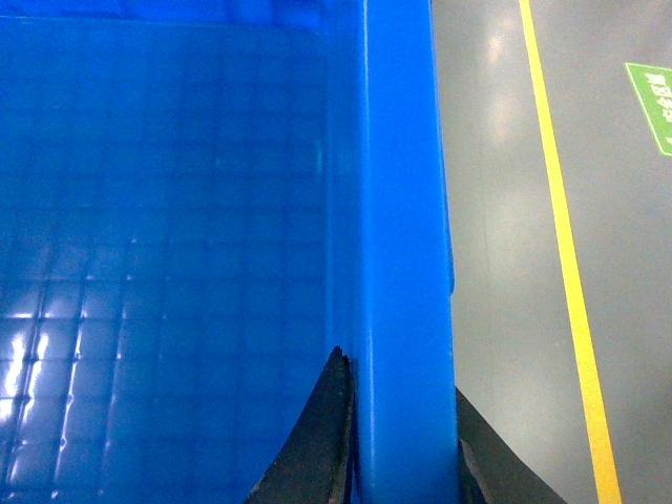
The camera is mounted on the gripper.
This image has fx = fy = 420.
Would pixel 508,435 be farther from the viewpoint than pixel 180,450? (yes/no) Yes.
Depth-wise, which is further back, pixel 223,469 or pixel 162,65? Pixel 162,65.
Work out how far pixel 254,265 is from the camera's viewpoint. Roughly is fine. 9 inches.
